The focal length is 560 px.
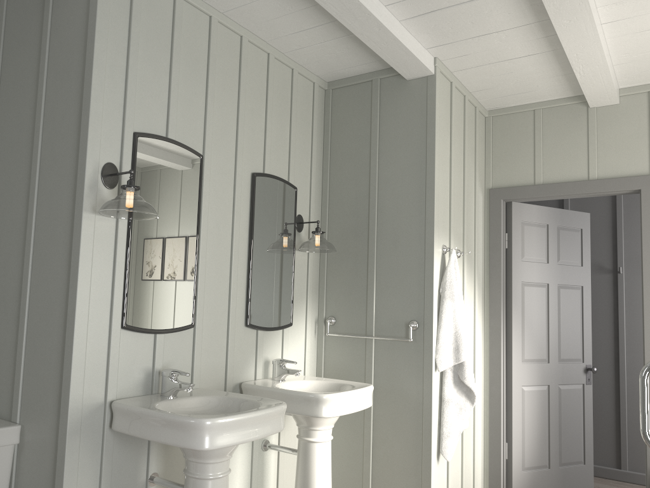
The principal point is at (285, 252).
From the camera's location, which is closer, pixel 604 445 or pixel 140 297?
pixel 140 297

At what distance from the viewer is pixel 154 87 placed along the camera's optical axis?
98.8 inches

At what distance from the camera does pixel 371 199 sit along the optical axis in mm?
3441

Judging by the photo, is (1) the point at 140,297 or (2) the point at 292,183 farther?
(2) the point at 292,183

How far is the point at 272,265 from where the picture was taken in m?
3.17

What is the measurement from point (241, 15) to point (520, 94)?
6.68ft

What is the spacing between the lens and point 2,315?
247 centimetres

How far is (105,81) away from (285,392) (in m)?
1.62

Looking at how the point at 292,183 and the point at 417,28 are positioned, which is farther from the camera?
the point at 292,183

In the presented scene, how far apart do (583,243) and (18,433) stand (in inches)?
157

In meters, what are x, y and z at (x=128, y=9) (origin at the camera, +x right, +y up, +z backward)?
(-0.67, 1.04, -2.40)

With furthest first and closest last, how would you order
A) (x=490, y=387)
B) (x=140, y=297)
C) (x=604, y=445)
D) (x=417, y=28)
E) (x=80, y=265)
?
(x=604, y=445)
(x=490, y=387)
(x=417, y=28)
(x=140, y=297)
(x=80, y=265)

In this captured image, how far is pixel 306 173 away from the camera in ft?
11.5

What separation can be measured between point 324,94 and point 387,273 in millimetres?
1274

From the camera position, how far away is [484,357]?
13.0 ft

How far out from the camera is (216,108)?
2.84m

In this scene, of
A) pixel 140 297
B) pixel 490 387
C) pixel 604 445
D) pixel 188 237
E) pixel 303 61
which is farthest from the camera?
pixel 604 445

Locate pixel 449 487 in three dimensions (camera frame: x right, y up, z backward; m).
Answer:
(0.95, -1.37, -3.28)

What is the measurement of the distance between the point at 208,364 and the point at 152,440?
27.7 inches

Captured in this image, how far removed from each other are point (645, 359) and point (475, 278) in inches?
42.8

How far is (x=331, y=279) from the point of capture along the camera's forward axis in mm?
3566

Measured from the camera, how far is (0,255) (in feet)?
8.30

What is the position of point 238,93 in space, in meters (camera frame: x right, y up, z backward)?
(-0.25, 0.85, -2.98)
